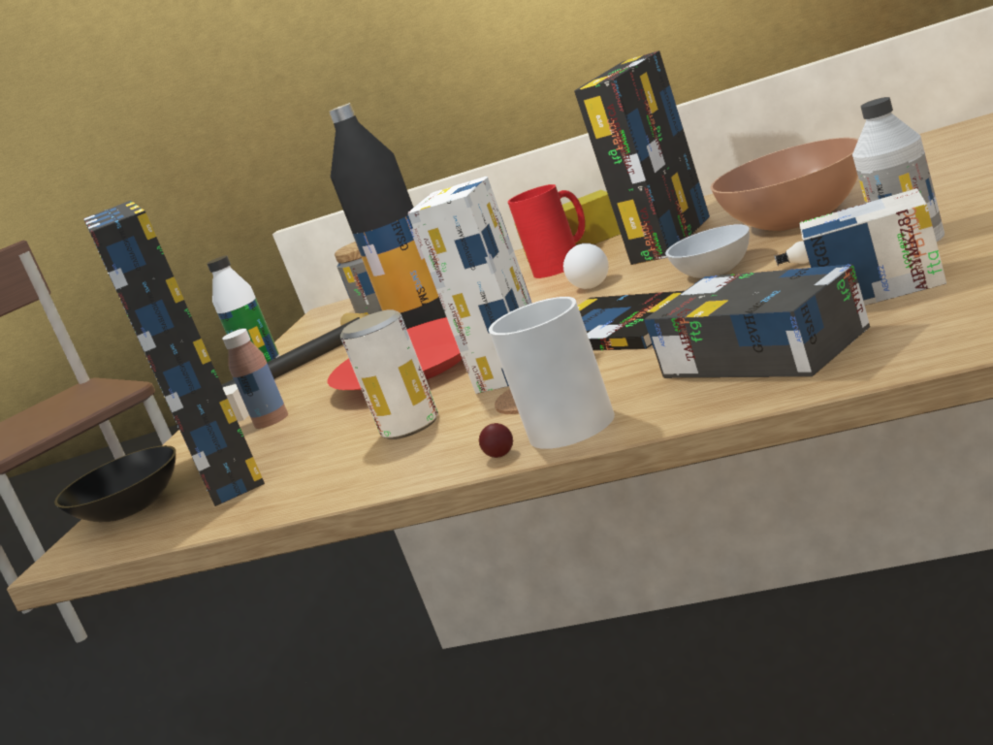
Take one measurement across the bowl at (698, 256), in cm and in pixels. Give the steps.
Real size: about 8.8 cm
Endpoints: (672, 264), (747, 242)
Size in pixels = sqrt((747 - 672)^2 + (264 - 242)^2) = 78 px
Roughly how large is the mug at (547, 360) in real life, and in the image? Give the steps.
Real size: about 14.0 cm
Endpoints: (528, 304), (576, 442)
Size in pixels = sqrt((576 - 528)^2 + (442 - 304)^2) = 146 px
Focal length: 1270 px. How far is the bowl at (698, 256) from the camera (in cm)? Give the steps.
Depth = focal length * real size / size in pixels = 1270 * 8.8 / 78 = 143.3 cm
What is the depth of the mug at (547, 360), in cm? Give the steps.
Depth = focal length * real size / size in pixels = 1270 * 14.0 / 146 = 121.8 cm
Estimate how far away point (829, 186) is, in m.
1.482
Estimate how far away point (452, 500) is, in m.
1.142
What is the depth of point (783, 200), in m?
1.484
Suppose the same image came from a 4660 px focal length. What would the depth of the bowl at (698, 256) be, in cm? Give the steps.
Depth = focal length * real size / size in pixels = 4660 * 8.8 / 78 = 525.7 cm
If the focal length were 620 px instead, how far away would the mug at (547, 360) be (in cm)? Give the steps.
Depth = focal length * real size / size in pixels = 620 * 14.0 / 146 = 59.5 cm
